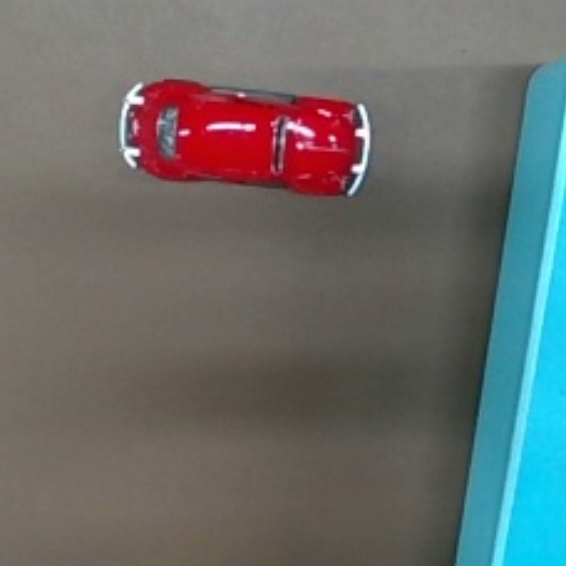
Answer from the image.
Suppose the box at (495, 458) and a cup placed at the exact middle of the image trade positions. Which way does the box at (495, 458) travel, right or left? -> left
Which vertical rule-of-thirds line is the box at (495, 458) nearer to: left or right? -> right
